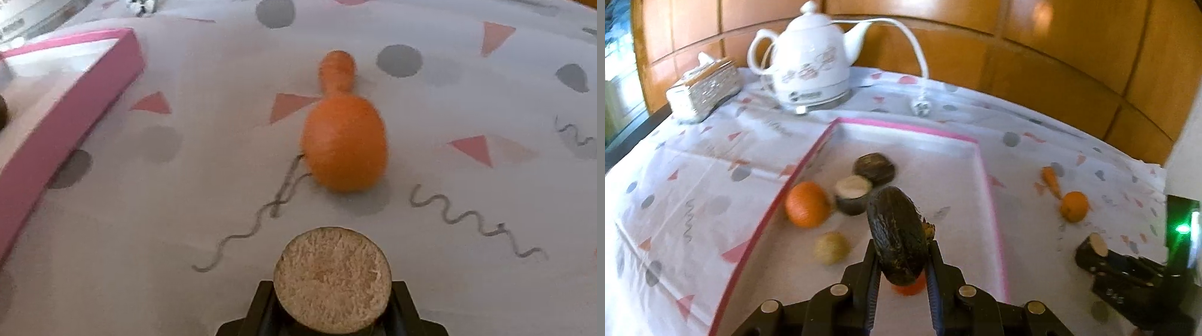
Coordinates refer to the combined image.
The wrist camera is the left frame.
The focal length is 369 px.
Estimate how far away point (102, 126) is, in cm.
18.5
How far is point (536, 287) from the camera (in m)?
0.131
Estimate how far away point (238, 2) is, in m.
0.257
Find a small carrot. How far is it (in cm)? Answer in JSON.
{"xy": [337, 72], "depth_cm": 20.1}
